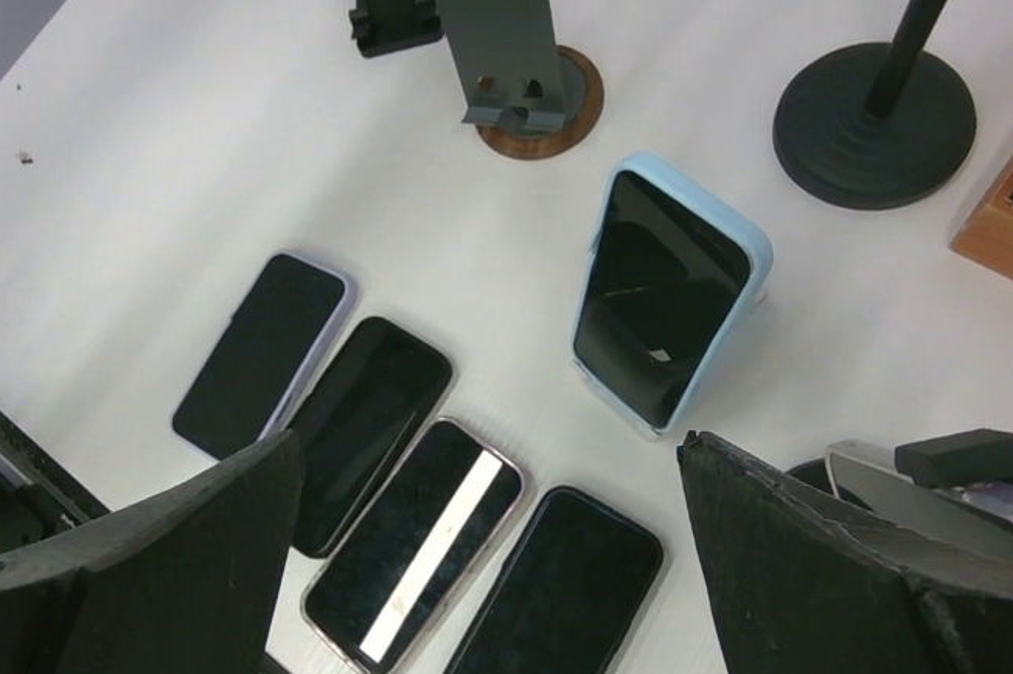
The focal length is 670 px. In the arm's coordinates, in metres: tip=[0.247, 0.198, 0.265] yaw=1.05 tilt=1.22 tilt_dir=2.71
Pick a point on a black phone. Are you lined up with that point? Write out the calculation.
Black phone: at (378, 390)
Where the gripper would land, going straight down: (590, 535)
Offset right in the picture ≈ -0.131 m
Offset up in the picture ≈ 0.092 m
Picture right, in the arm's axes = (cos(yaw), sin(yaw)) = (cos(1.05), sin(1.05)) = (0.498, 0.867)
Picture up, in the arm's axes = (-sin(yaw), cos(yaw)) = (-0.867, 0.498)
Move = offset right × picture right + offset up × picture up = -0.131 × (0.498, 0.867) + 0.092 × (-0.867, 0.498) = (-0.145, -0.068) m
Goal = tip + move = (0.247, 0.198) + (-0.145, -0.068) = (0.102, 0.130) m
Length of the move = √((-0.145)² + (-0.068)²) = 0.160 m
Lined up (within 0.02 m)? 0.160 ≥ 0.02, so no
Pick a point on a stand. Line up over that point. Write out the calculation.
Stand: at (877, 107)
Where the gripper would land, going straight down: (590, 535)
Offset right in the picture ≈ 0.180 m
Offset up in the picture ≈ 0.241 m
Picture right, in the arm's axes = (cos(yaw), sin(yaw)) = (cos(1.05), sin(1.05)) = (0.498, 0.867)
Picture up, in the arm's axes = (-sin(yaw), cos(yaw)) = (-0.867, 0.498)
Move = offset right × picture right + offset up × picture up = 0.180 × (0.498, 0.867) + 0.241 × (-0.867, 0.498) = (-0.119, 0.276) m
Goal = tip + move = (0.247, 0.198) + (-0.119, 0.276) = (0.128, 0.474) m
Length of the move = √((-0.119)² + 0.276²) = 0.301 m
Lined up to begin with (within 0.02 m)? 0.301 ≥ 0.02, so no
